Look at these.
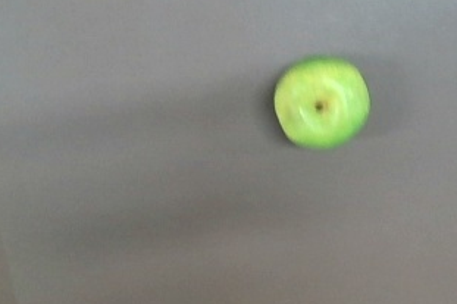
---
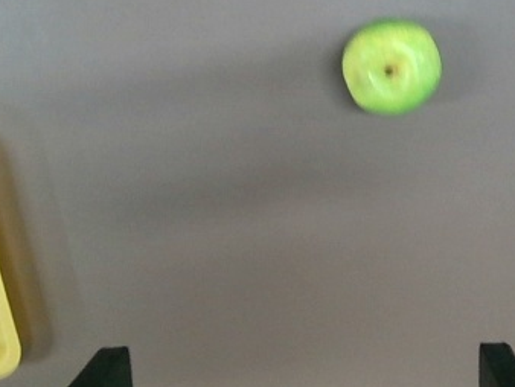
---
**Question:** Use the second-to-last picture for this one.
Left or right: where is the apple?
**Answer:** right

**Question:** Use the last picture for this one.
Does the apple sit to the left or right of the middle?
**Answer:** right

